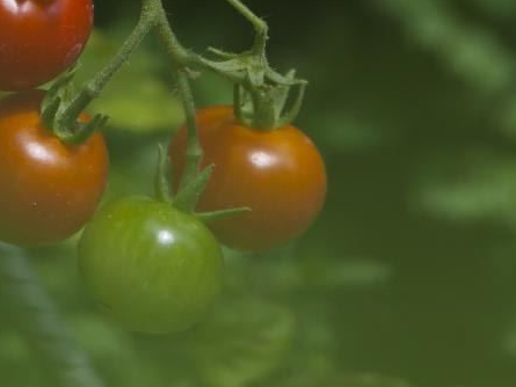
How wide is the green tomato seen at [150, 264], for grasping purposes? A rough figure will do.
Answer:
25 mm
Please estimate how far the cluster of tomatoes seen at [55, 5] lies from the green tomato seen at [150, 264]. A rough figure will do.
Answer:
47 mm
